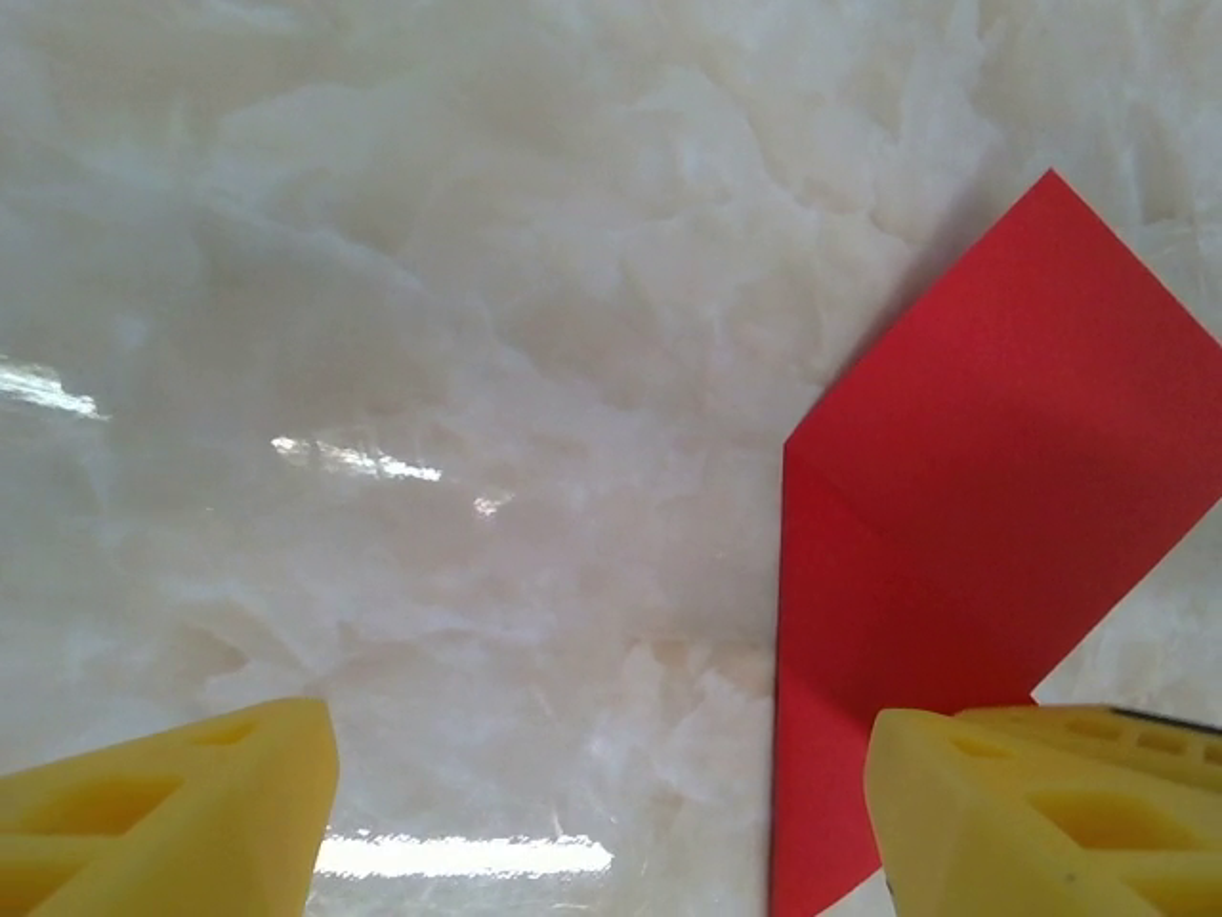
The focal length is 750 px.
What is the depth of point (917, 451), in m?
0.183
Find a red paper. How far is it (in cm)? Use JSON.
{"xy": [1016, 453], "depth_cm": 18.0}
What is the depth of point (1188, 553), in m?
0.280
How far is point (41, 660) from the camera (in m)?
0.118
